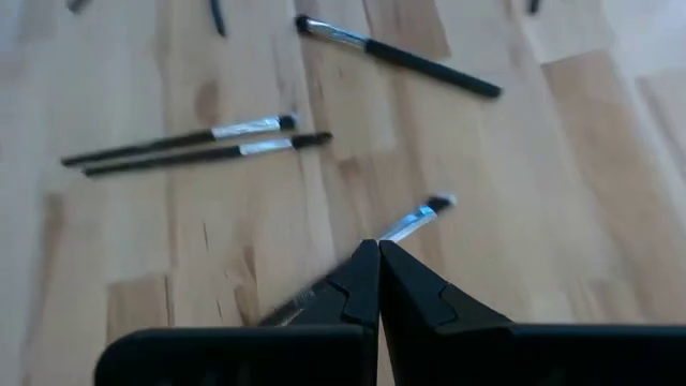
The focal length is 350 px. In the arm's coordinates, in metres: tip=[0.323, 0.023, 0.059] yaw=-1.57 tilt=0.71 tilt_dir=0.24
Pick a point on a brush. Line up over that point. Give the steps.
Brush: at (416, 221)
Going straight down, the gripper lands at: (398, 275)
Error right in the picture ≈ 0.010 m
Error up in the picture ≈ 0.027 m
Picture right, in the arm's axes = (cos(yaw), sin(yaw)) = (cos(-1.57), sin(-1.57)) = (0.001, -1.000)
Picture up, in the arm's axes = (-sin(yaw), cos(yaw)) = (1.000, 0.001)
Move = error right · picture right + error up · picture up = 0.010 · (0.001, -1.000) + 0.027 · (1.000, 0.001) = (0.027, -0.010) m
Target = tip + move = (0.323, 0.023) + (0.027, -0.010) = (0.350, 0.013) m
Distance to move = √(0.027² + (-0.010)²) = 0.029 m
Lined up before the move (within 0.02 m)? 0.029 ≥ 0.02, so no
